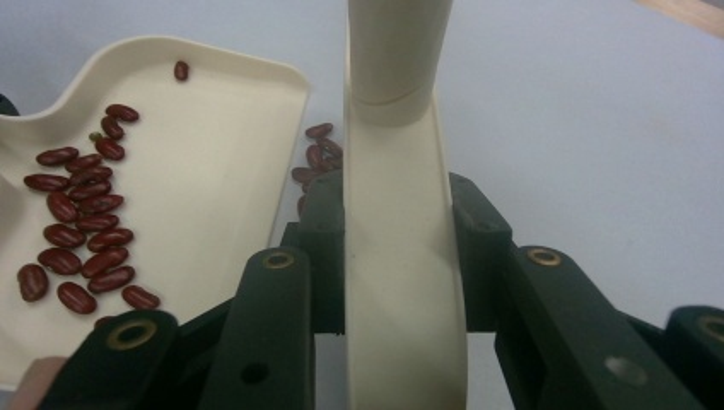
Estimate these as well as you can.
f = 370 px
How far away does the surface at 608,65 sit from the point where this was shot?
A. 26.1 cm
B. 48.0 cm
C. 14.2 cm
A

how far behind the surface at 531,308, depth-wise, is the surface at 118,248?
A. 5.1 cm
B. 9.4 cm
C. 2.8 cm
B

which is deeper the surface at 139,173 or the cream scraper near 402,282
A. the surface at 139,173
B. the cream scraper near 402,282
A

Next, the distance between the cream scraper near 402,282 and the surface at 139,173.
A. 16.2 cm
B. 8.0 cm
C. 11.4 cm
A

depth from camera for the surface at 675,82
A. 12.3 cm
B. 25.8 cm
C. 5.9 cm
D. 54.0 cm
B

depth of the surface at 268,335
A. 3.0 cm
B. 1.7 cm
C. 5.5 cm
D. 10.0 cm
C

How much distance separates the camera from the surface at 243,310?
A. 6.1 cm
B. 3.6 cm
C. 16.8 cm
D. 10.1 cm
A

